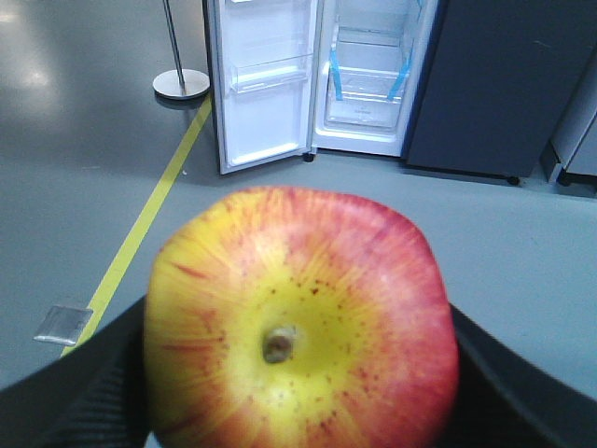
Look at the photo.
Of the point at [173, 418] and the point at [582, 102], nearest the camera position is the point at [173, 418].
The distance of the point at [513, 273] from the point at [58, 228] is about 150 cm.
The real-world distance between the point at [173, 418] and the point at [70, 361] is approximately 2 cm.
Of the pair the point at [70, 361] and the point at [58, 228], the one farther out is the point at [58, 228].
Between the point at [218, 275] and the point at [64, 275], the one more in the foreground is the point at [218, 275].
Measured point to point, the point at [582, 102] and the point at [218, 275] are 193 cm apart.
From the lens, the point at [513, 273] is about 149 cm away.
